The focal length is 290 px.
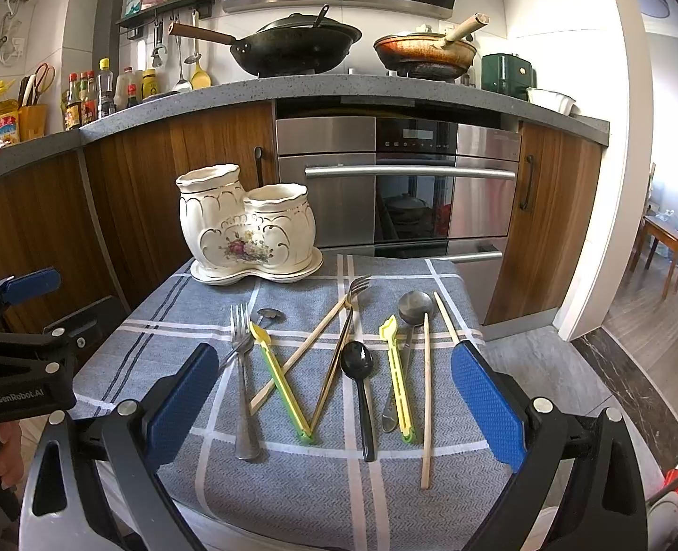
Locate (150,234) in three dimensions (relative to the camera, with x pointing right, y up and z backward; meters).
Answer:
(-0.435, 0.092, -0.566)

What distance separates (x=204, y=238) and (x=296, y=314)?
0.14m

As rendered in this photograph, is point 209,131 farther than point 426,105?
No

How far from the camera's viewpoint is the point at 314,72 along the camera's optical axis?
0.65 m

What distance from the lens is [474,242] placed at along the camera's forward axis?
703mm

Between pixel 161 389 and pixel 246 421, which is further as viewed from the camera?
pixel 246 421

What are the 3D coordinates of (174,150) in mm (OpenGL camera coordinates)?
(-337, 255, -486)

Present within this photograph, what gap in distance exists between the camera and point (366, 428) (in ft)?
0.65

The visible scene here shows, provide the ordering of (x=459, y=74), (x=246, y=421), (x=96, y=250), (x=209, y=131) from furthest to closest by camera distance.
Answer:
(x=459, y=74) > (x=96, y=250) > (x=209, y=131) > (x=246, y=421)

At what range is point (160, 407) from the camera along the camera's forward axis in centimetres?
6.5

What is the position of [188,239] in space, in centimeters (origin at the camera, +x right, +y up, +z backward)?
(-18.9, 4.5, -32.9)

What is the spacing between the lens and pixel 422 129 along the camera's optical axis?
1.788 ft

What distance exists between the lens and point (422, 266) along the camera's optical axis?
0.41m

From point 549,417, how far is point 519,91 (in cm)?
124.3

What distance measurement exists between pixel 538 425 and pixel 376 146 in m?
0.58

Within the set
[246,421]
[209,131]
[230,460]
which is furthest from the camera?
[209,131]

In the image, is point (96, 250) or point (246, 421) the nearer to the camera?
point (246, 421)

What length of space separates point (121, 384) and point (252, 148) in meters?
0.47

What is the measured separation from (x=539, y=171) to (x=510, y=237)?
21.0 centimetres

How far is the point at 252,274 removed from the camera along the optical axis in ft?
1.20

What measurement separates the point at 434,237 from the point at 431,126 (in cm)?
26.7

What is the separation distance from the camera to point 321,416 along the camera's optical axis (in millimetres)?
214

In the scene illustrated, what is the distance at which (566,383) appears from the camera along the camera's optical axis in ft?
2.39
